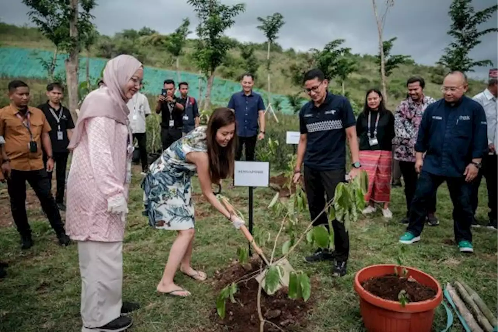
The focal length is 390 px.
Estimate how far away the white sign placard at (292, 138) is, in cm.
559.0
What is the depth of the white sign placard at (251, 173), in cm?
300.0
